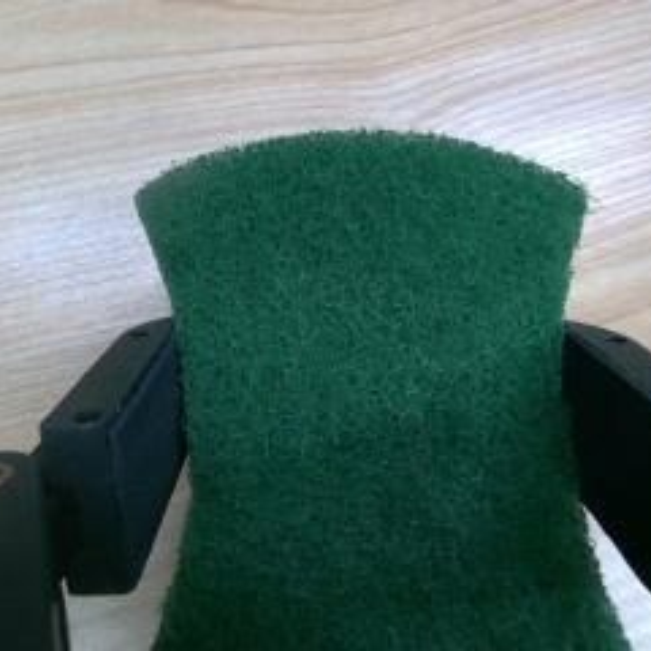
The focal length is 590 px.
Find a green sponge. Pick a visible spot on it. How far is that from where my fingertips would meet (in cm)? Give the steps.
Where the fingertips would meet: pixel (362, 365), depth ≈ 11.4 cm
Green sponge: pixel (362, 250), depth ≈ 8.2 cm
Ahead = object depth - fingertip depth = 8.2 - 11.4 = -3.2 cm
Right of the fingertips ≈ -0.3 cm
Down from the fingertips ≈ -1.8 cm
Total distance = sqrt(ahead^2 + right^2 + down^2) = sqrt((-3.2)^2 + (-0.3)^2 + (-1.8)^2) = 3.7 cm
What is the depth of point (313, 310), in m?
0.081
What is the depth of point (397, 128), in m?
0.143
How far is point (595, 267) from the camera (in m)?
0.140
